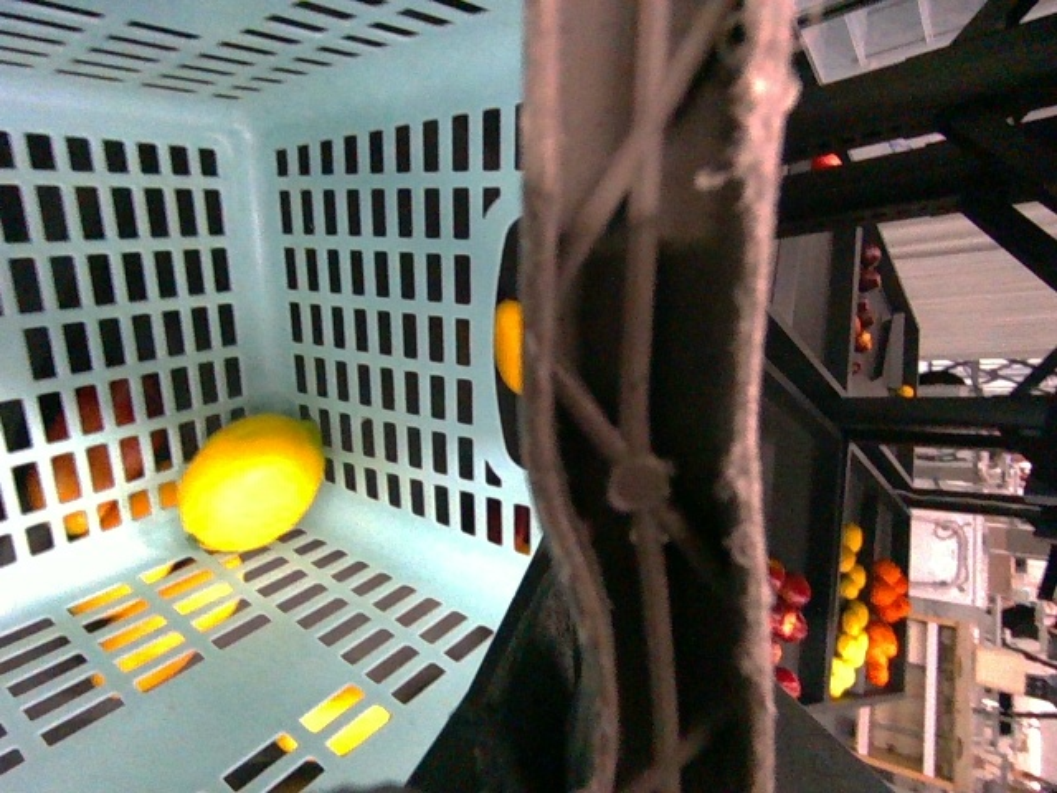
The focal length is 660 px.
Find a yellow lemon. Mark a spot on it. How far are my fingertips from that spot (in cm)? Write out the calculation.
Where the fingertips would meet: at (585, 544), depth ≈ 10.2 cm
Yellow lemon: at (251, 481), depth ≈ 30.0 cm
Forward = object depth - fingertip depth = 30.0 - 10.2 = 19.8 cm
Right of the fingertips ≈ -13.5 cm
Down from the fingertips ≈ 1.4 cm
Straight-line distance = √(forward² + right² + down²) = √(19.8² + (-13.5)² + 1.4²) = 24.0 cm
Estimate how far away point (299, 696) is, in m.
0.243
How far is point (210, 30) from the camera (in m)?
0.202
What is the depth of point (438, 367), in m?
0.290
